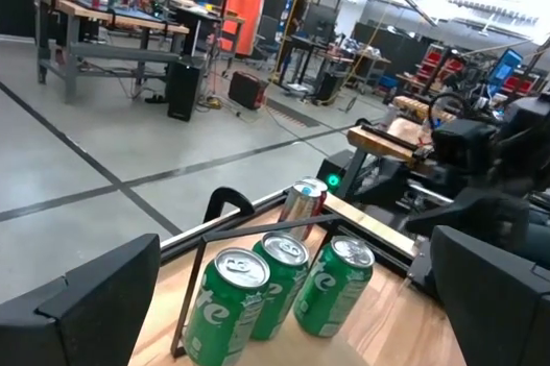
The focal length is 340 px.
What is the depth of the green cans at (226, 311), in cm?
32.4
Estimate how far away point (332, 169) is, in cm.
229.2
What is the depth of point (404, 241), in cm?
81.7
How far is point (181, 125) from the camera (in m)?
3.548
